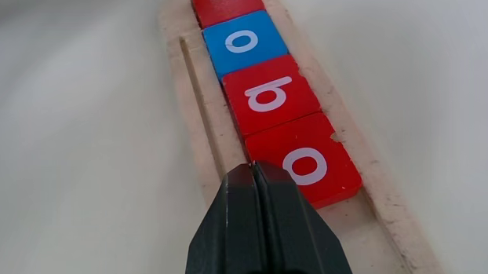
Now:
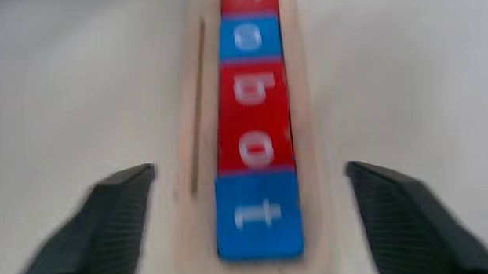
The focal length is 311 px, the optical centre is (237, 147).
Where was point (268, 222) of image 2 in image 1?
moved
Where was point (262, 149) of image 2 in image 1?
moved
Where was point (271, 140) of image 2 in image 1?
moved
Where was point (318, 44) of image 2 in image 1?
[320, 27]
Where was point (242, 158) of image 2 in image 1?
moved
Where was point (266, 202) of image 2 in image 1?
moved
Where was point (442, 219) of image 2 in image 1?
on the gripper
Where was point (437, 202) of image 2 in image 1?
on the gripper
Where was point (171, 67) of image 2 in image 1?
[158, 77]
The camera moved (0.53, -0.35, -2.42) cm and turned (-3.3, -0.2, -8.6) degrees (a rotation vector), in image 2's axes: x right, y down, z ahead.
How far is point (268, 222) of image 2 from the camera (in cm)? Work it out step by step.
Same point in image 1: it moved, so can't triangulate
Depth by eye ≈ 11.8 cm
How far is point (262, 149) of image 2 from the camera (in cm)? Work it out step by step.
Same point in image 1: it moved, so can't triangulate
Depth by eye ≈ 13.2 cm
